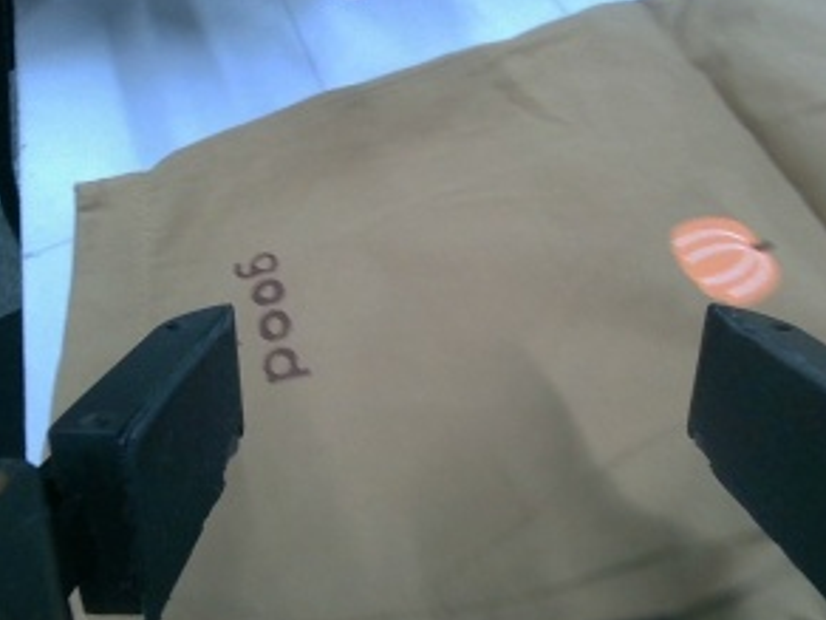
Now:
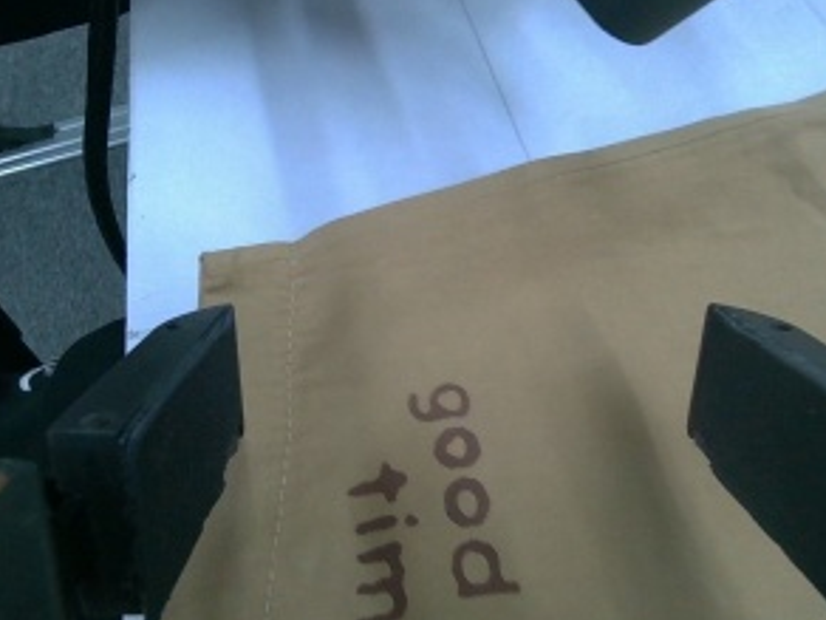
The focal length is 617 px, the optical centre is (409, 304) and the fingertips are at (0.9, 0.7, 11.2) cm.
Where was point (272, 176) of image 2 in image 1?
[128, 127]
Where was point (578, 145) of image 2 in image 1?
[355, 78]
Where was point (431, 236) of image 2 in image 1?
[246, 153]
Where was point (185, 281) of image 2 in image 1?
[67, 214]
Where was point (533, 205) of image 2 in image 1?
[322, 124]
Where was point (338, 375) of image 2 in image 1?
[184, 258]
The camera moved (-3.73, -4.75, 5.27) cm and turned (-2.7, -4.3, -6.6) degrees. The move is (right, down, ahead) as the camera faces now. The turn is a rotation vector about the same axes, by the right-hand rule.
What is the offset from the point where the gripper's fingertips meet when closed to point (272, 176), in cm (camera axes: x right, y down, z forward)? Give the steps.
Match in image 1: (128, 127)
Lens distortion: small
Without the rotation = (128, 127) rotated by (2.7, 4.3, 6.6) degrees = (201, 73)
Parallax in y = 73 - 176 = -103 px
Pixels from centre = 73 - 304 = -231 px
Depth = (focal length * move down - pixels from centre * move ahead) / parallax = (617 * (-4.75) - (-231) * 5.27) / (-103) = (-2930.75 - (-1217.37)) / (-103) = -1713.38 / (-103) = 16.6 cm
Right of the camera = (x - centre x) * depth / focal length = (272 - 409) * 16.6 / 617 = -3.7 cm
Down from the camera = (y - centre y) * depth / focal length = (176 - 304) * 16.6 / 617 = -3.4 cm
From the fingertips = (right, down, depth) - fingertips = (-3.7, -3.4, 16.6) - (0.9, 0.7, 11.2) = (-4.6, -4.1, 5.4) cm
Between the fingers? no
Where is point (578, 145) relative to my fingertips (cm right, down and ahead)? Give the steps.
Match in image 1: (355, 78)
Lens distortion: small
Without the rotation = (355, 78) rotated by (2.7, 4.3, 6.6) degrees = (429, 43)
Parallax in x = 429 - 578 = -149 px
Pixels from centre = 429 - 409 = 20 px
Depth = (focal length * move right - pixels from centre * move ahead) / parallax = (617 * (-3.73) - 20 * 5.27) / (-149) = (-2301.41 - 105.4) / (-149) = -2406.81 / (-149) = 16.2 cm
Right of the camera = (x - centre x) * depth / focal length = (578 - 409) * 16.2 / 617 = 4.4 cm
Down from the camera = (y - centre y) * depth / focal length = (145 - 304) * 16.2 / 617 = -4.2 cm
From the fingertips = (right, down, depth) - fingertips = (4.4, -4.2, 16.2) - (0.9, 0.7, 11.2) = (3.5, -4.9, 5.0) cm
Between the fingers? no
